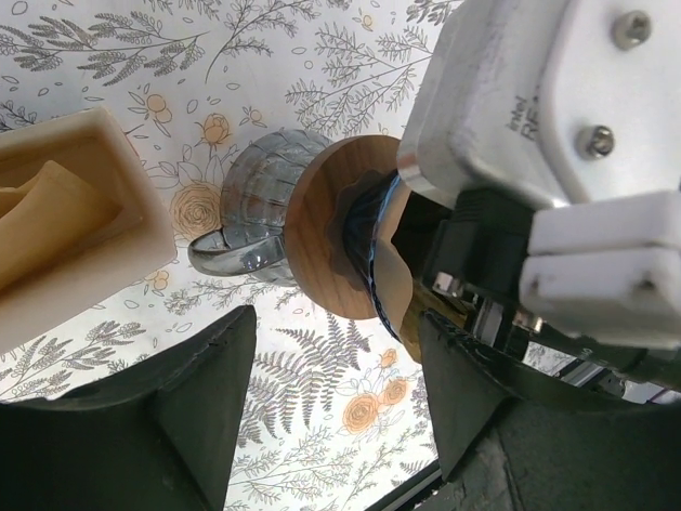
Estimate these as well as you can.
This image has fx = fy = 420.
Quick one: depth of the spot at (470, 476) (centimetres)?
I'd estimate 8.9 cm.

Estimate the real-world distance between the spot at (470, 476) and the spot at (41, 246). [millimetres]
approx 194 mm

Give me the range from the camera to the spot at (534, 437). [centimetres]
I'd say 6.1 cm.

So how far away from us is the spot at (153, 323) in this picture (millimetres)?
Its depth is about 282 mm.

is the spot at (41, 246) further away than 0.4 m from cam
no

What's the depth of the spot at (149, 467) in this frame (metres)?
Approximately 0.067 m.

